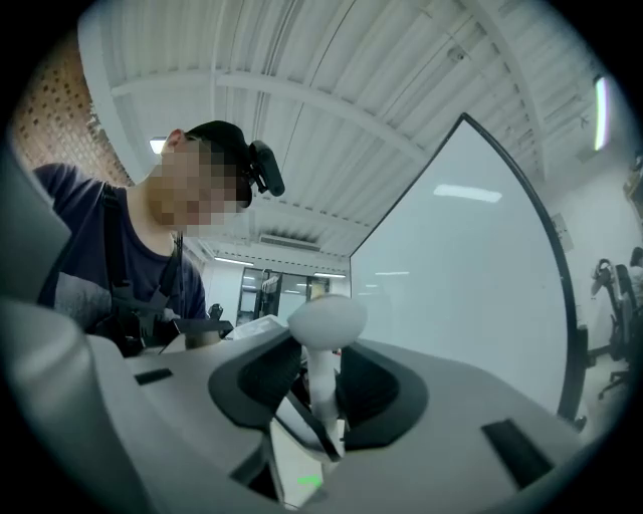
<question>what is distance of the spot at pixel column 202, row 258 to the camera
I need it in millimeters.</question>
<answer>4566 mm</answer>
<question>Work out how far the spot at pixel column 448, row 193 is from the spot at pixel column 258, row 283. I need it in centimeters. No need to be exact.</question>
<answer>595 cm</answer>
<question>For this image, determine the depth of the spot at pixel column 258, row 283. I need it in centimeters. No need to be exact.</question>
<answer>549 cm</answer>
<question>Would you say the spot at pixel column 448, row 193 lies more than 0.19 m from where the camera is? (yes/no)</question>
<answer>yes</answer>
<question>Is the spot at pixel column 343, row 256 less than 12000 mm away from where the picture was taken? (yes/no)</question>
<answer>yes</answer>
